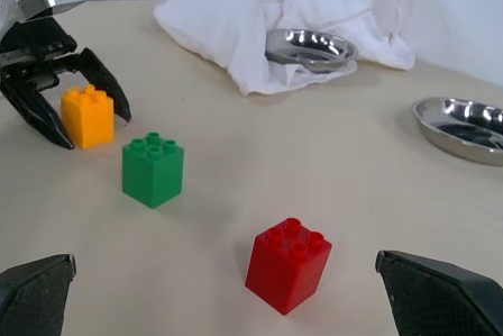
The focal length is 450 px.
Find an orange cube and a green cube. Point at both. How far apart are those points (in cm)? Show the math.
Orange cube: at (88, 108), depth ≈ 35.3 cm
Green cube: at (153, 160), depth ≈ 29.8 cm
Offset in the image plane ≈ 7.8 cm
Depth offset = 35.3 - 29.8 = 5.5 cm
Distance = sqrt(offset in the image plane^2 + depth offset^2) = sqrt(7.8^2 + 5.5^2) = 9.5 cm
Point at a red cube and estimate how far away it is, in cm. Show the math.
Pixel: (290, 254)
Edge pixels: (260, 297), (310, 232)
Size in pixels = sqrt((310 - 260)^2 + (297 - 232)^2) = 82 px
True size ≈ 4.6 cm
Depth = focal length * true size / size in pixels = 450 * 4.6 / 82 = 25.2 cm
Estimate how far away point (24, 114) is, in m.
0.36
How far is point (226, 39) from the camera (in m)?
0.55
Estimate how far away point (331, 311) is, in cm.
25.2
